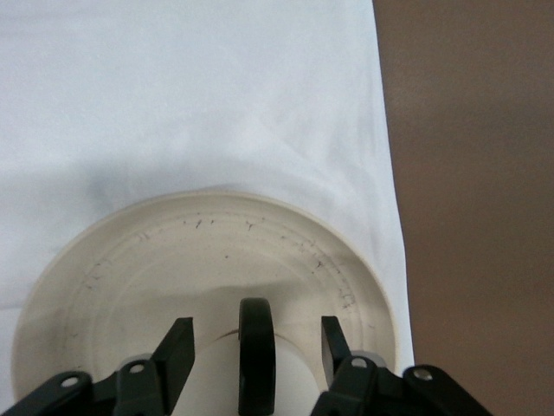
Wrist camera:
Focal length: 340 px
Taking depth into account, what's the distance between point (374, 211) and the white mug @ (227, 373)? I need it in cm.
13.6cm
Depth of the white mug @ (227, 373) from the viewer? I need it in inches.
7.8in
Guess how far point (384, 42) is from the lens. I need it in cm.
20.3cm
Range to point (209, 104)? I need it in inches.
7.8in
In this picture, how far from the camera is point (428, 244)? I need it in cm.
23.1cm
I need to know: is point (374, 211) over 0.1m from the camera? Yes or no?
Yes
